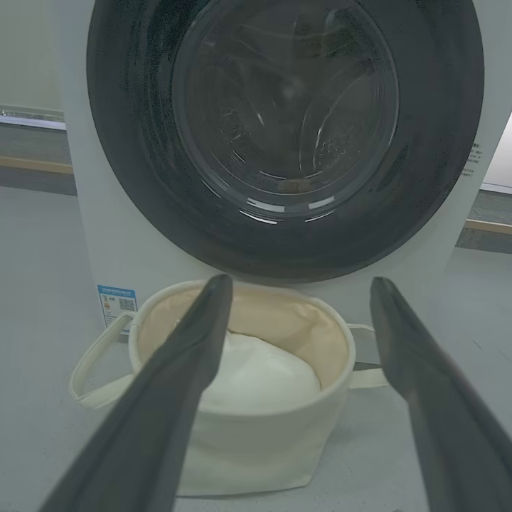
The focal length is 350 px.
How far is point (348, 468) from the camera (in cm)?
55.5
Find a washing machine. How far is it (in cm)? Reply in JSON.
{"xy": [285, 123], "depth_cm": 50.2}
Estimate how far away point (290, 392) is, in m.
0.557
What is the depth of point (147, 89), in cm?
43.4
